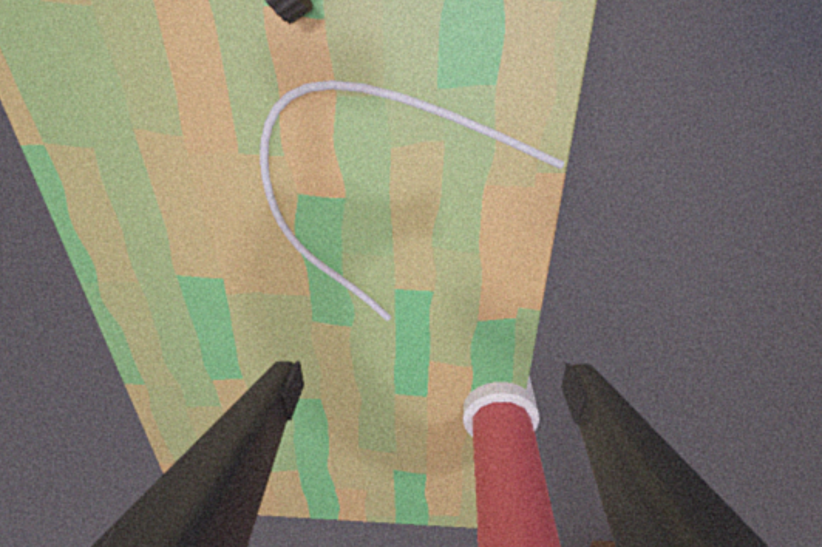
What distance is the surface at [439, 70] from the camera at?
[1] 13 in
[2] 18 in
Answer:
[1] 13 in
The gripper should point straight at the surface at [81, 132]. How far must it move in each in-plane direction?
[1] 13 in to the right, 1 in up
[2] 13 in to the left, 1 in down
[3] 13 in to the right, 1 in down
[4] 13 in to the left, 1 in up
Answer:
[4] 13 in to the left, 1 in up
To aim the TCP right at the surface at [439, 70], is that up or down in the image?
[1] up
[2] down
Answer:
[1] up
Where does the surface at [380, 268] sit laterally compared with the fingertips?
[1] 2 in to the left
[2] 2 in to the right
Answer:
[1] 2 in to the left
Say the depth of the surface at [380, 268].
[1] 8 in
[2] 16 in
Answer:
[2] 16 in
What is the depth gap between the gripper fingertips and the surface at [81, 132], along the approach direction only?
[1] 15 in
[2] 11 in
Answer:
[2] 11 in
